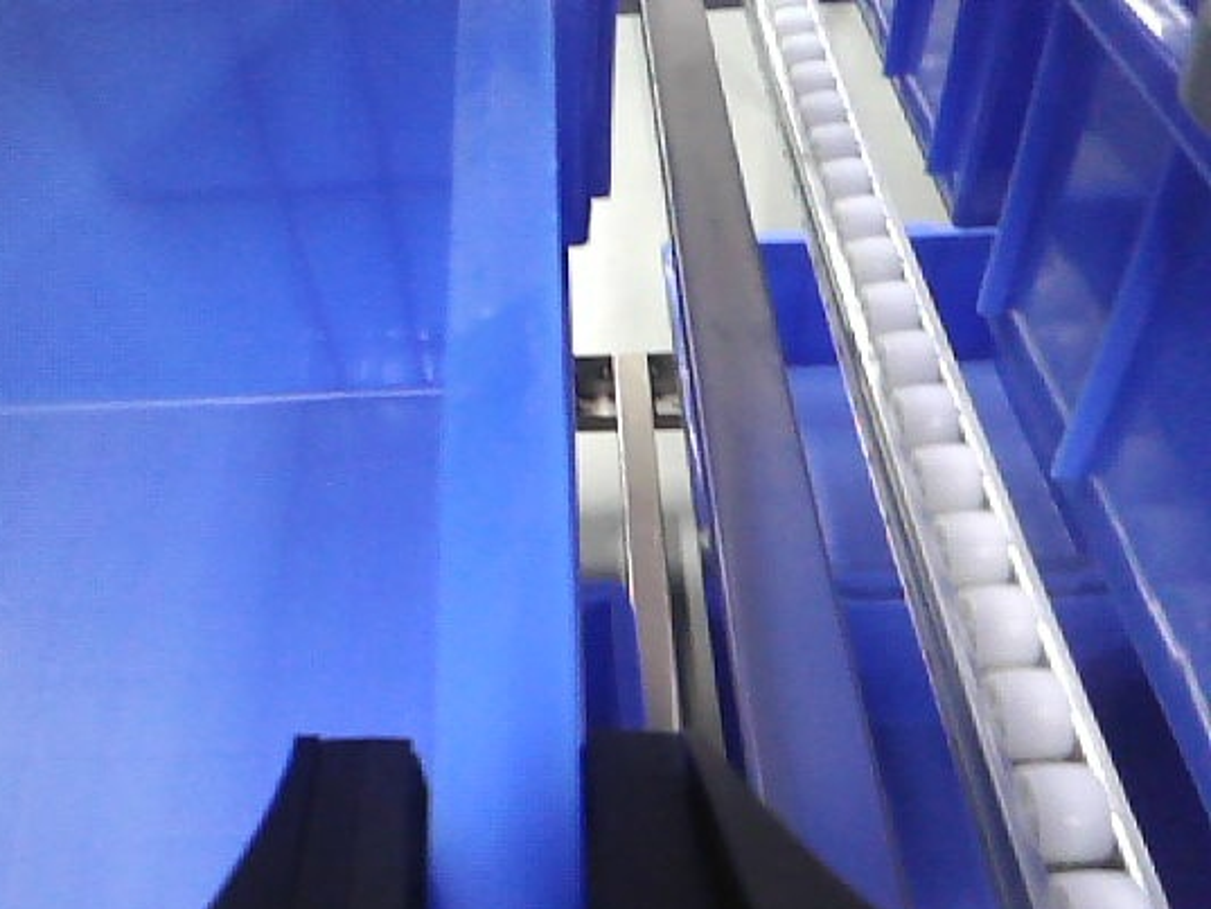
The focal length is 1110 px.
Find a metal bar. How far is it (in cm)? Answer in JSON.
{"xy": [812, 768], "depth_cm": 31.3}
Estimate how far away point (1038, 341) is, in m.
0.518
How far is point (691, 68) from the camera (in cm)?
60.1
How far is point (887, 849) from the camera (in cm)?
29.3
